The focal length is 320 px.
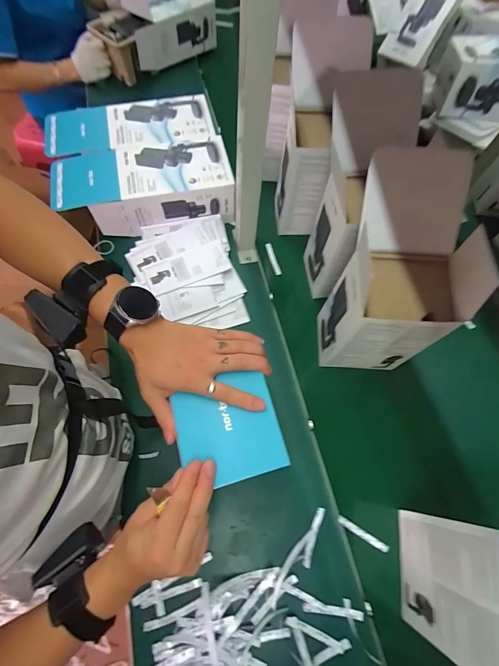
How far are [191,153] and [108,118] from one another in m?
0.22

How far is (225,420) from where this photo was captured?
1.185 ft

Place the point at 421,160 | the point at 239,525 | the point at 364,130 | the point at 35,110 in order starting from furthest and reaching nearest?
the point at 35,110
the point at 364,130
the point at 239,525
the point at 421,160

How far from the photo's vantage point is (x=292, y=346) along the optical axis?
79.8cm

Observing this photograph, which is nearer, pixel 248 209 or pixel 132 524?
pixel 132 524

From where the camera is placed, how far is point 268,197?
0.88 m

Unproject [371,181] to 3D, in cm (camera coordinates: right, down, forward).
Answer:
(16.7, -20.8, 43.8)

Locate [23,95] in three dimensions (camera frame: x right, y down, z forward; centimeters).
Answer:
(-70.1, -73.7, 99.3)

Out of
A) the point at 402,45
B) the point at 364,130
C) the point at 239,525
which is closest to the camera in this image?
the point at 239,525

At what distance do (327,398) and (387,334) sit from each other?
1.097 ft

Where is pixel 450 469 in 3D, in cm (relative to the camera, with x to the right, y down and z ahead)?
(41.0, 27.6, 65.1)

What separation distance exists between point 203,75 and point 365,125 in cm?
74.2

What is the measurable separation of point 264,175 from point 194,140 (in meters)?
0.20

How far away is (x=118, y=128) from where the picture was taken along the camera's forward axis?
72.7cm

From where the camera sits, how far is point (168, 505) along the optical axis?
32.0 centimetres

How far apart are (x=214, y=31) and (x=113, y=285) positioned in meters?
1.15

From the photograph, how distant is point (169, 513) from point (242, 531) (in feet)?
0.85

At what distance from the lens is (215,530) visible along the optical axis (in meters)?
0.52

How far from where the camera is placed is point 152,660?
0.45 metres

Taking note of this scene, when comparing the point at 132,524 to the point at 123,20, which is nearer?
the point at 132,524

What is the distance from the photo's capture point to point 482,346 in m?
0.69

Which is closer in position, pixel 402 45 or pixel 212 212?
pixel 212 212

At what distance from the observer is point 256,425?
359 millimetres
